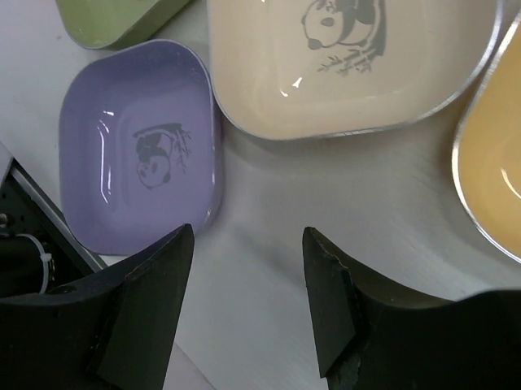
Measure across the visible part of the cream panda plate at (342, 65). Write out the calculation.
True size ≈ 13.7 cm
Edge pixels: (210, 70), (481, 70)
Size in the image = 481 - 210 = 271 px
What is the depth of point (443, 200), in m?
0.168
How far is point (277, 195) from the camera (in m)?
0.209
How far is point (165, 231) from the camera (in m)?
0.248
